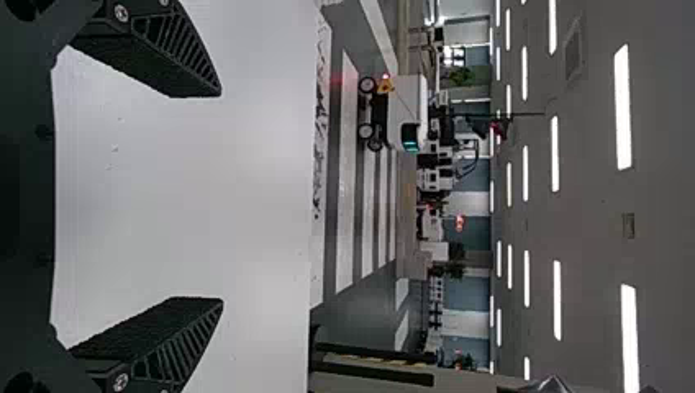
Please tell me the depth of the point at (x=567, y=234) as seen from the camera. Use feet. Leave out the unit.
17.5
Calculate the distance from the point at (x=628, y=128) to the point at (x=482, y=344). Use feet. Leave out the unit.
33.7
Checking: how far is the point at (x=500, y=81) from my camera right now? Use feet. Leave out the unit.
34.5
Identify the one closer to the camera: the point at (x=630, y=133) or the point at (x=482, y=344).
point at (x=630, y=133)
